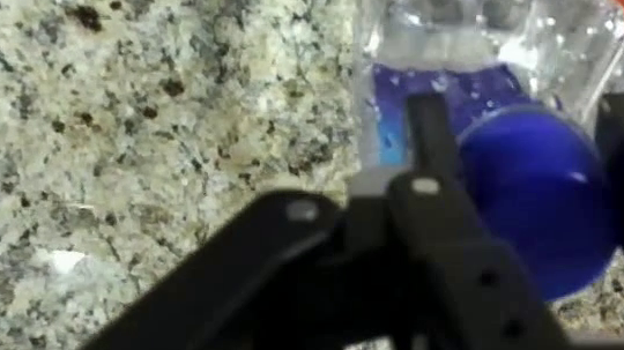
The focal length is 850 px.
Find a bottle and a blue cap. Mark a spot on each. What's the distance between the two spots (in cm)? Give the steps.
Bottle: pixel (491, 28), depth ≈ 19.2 cm
Blue cap: pixel (533, 166), depth ≈ 14.8 cm
Gap in the image plane ≈ 2.7 cm
Depth gap = 19.2 − 14.8 = 4.4 cm
Distance = √(gap in the image plane² + depth gap²) = √(2.7² + 4.4²) = 5.2 cm
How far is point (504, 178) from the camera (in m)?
0.148
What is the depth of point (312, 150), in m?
0.348
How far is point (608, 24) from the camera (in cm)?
19.6
